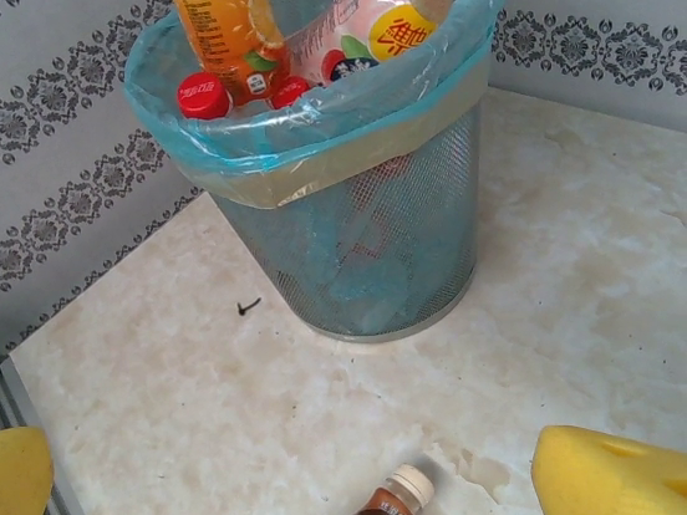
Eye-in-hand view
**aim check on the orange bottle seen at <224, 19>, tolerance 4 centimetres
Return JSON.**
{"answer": false}

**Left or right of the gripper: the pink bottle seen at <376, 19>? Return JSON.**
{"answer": "right"}

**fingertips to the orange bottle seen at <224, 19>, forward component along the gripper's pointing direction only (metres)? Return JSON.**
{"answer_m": 0.259}

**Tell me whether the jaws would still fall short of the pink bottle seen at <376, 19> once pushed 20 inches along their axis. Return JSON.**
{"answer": false}

